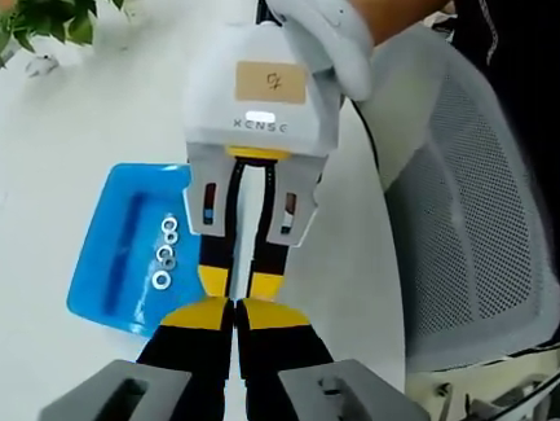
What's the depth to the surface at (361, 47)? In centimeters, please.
8.6 centimeters
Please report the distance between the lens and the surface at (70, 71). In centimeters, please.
44.6 centimeters
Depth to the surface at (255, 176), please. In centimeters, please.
32.3 centimeters
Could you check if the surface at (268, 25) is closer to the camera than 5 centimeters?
No
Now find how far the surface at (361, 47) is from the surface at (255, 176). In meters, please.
0.246 meters
